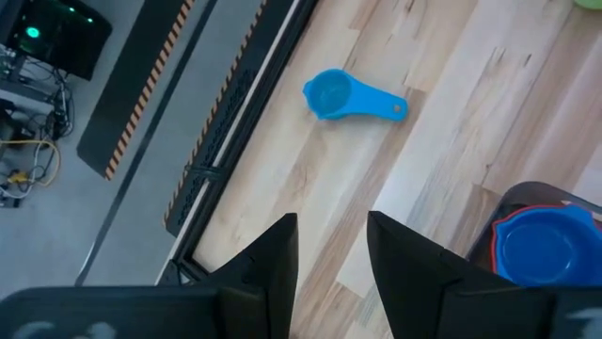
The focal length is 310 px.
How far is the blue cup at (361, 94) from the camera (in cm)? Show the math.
Actual size ~ 12.2 cm
Endpoints: (304, 93), (394, 95)
Size in the image = sqrt((394 - 304)**2 + (95 - 93)**2) = 90 px
Distance from the camera = focal length * actual size / size in the image = 310 * 12.2 / 90 = 42.0 cm
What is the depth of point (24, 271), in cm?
213.0
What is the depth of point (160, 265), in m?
1.620
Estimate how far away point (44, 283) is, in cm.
201.2
